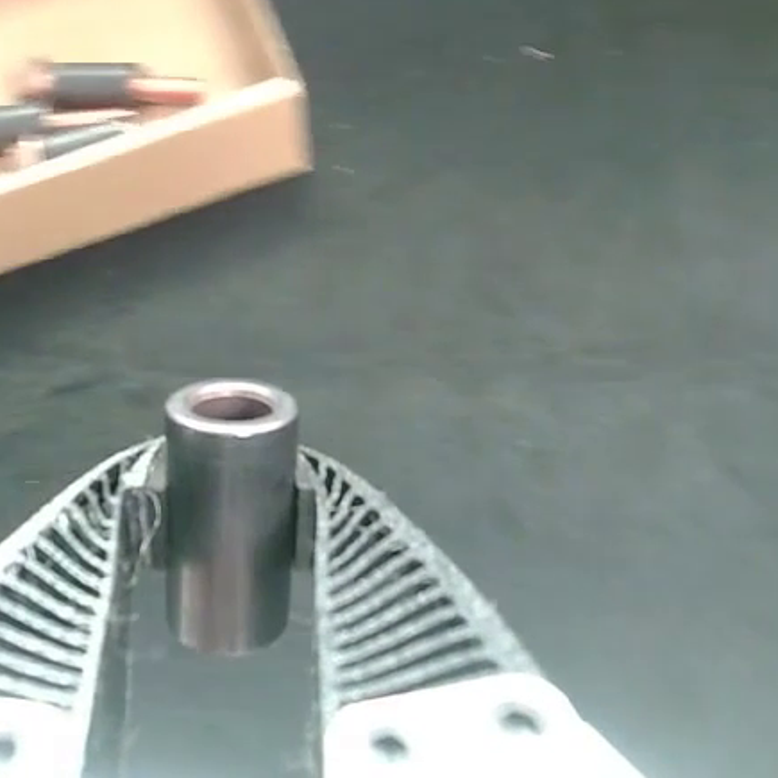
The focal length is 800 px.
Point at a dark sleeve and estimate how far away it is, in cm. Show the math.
Position in the image: (231, 537)
Edge pixels: (220, 653), (236, 380)
Size in the image = √((236 - 220)² + (653 - 380)²) = 273 px
Real size ≈ 4.2 cm
Distance = focal length · real size / size in the image = 800 · 4.2 / 273 = 12.3 cm
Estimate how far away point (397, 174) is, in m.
0.29
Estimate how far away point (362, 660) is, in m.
0.09
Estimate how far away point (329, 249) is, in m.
0.28
